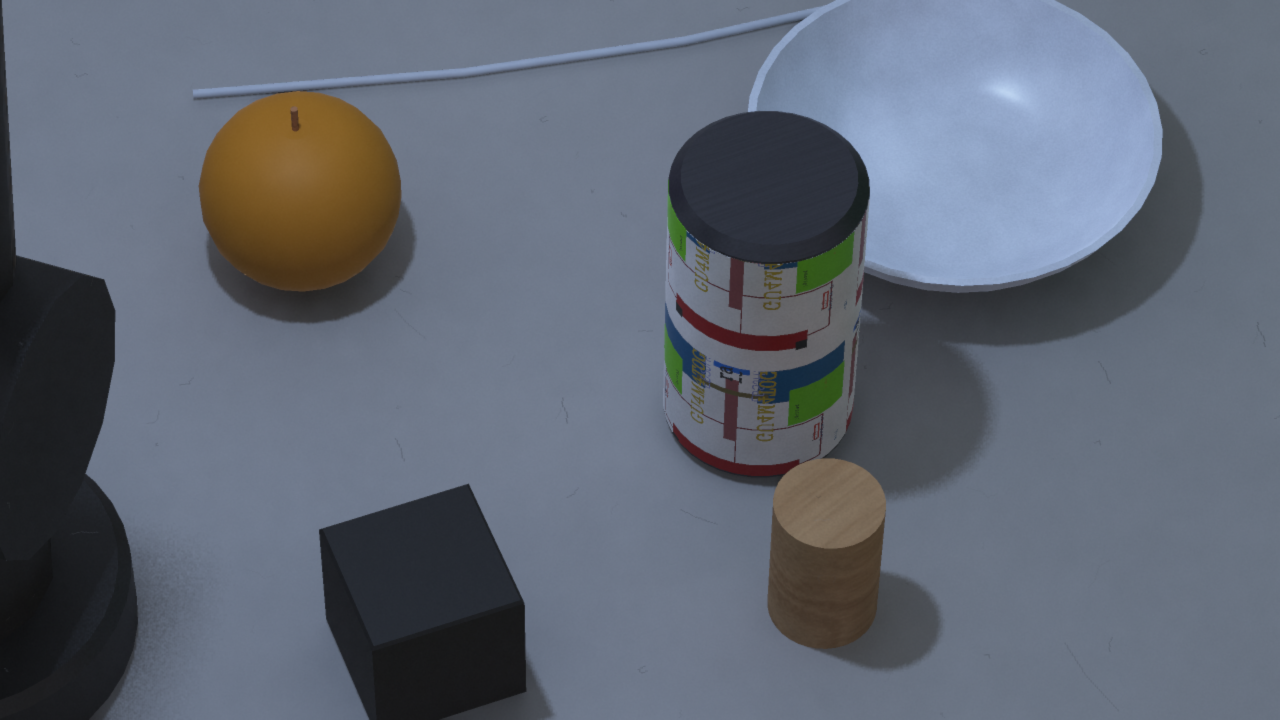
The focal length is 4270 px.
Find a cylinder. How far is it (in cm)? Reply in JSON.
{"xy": [825, 553], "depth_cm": 138.0}
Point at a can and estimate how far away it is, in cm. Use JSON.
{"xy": [763, 291], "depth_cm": 138.4}
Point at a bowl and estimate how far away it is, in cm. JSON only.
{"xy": [975, 132], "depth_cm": 156.3}
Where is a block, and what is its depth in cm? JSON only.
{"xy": [424, 608], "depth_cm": 136.6}
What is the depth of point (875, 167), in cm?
155.2
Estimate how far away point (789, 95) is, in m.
1.548
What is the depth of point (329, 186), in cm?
147.1
